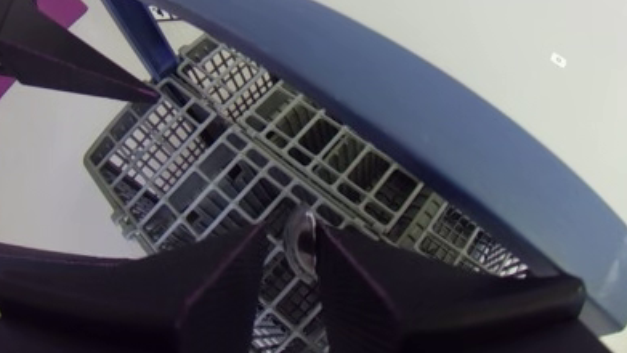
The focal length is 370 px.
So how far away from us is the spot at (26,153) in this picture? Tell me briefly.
Roughly 34.9 centimetres.
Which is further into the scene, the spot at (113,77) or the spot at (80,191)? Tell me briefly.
the spot at (80,191)
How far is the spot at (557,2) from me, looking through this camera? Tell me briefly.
It's roughly 33.2 centimetres from the lens.
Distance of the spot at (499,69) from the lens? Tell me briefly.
The camera is 30.6 centimetres from the spot at (499,69).
